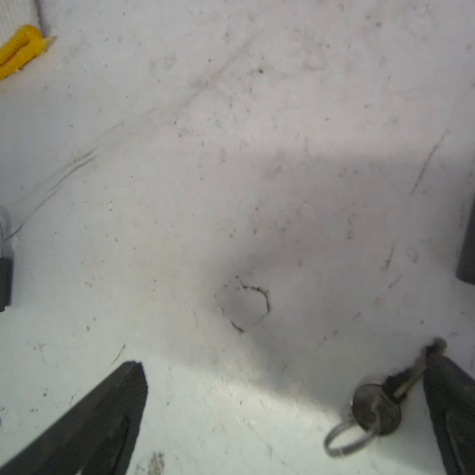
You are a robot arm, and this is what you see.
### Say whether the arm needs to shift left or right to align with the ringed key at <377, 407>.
Right.

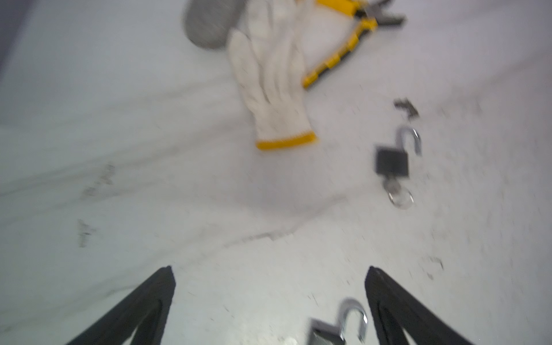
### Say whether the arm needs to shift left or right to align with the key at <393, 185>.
Right.

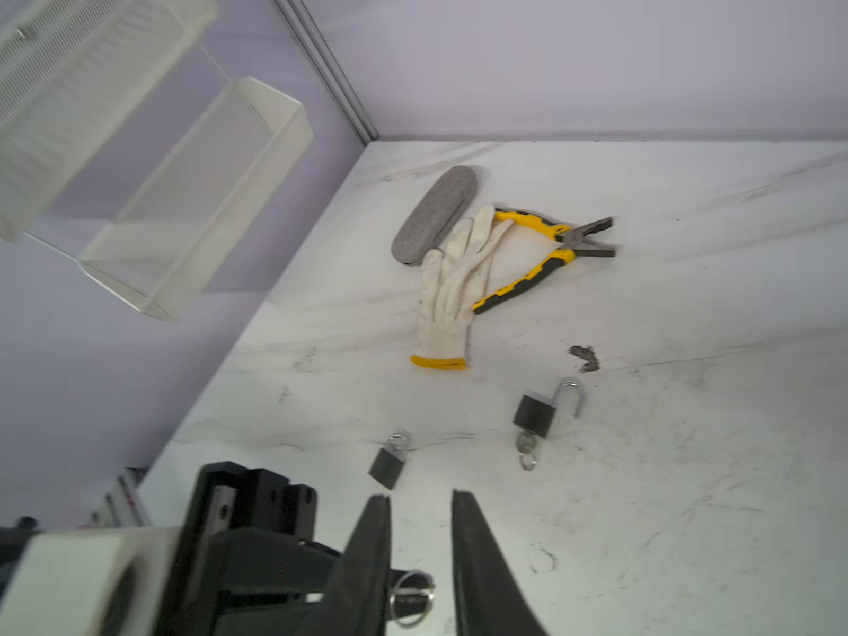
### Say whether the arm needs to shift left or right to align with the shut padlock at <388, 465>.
Left.

